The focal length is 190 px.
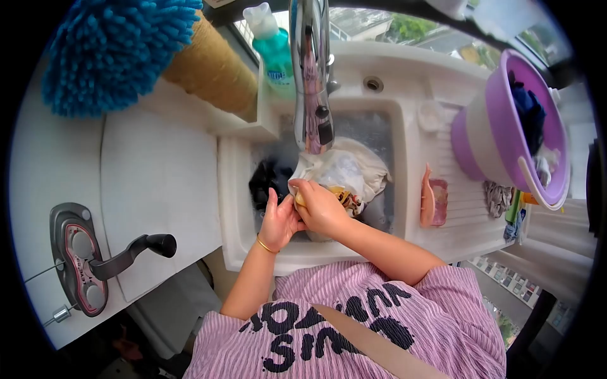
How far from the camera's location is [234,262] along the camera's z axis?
0.518m

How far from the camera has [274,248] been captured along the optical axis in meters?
0.400

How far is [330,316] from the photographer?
0.225 meters

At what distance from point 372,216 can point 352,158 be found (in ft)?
0.563

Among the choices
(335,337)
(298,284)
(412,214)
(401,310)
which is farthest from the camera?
(412,214)

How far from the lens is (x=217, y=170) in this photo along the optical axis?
494 mm

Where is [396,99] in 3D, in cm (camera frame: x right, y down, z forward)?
(24.9, -24.9, 45.2)

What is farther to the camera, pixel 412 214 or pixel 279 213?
pixel 412 214

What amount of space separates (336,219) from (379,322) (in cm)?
21.8

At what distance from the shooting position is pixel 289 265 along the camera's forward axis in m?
0.496

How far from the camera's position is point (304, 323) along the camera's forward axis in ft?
0.708

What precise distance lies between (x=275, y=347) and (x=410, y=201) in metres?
0.447

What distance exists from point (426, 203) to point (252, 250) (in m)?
0.433

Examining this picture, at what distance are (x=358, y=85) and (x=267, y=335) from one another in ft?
1.908

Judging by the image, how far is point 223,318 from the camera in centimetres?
30.1

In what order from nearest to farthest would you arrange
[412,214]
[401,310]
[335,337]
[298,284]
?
[335,337], [401,310], [298,284], [412,214]

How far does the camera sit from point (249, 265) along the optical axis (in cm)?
37.9

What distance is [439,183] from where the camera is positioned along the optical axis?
432 mm

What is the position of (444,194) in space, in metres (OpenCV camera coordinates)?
(0.376, 0.012, 0.433)

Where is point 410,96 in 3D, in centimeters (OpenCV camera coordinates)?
(29.5, -26.3, 44.6)

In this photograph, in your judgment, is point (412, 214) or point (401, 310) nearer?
point (401, 310)

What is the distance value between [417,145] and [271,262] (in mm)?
465
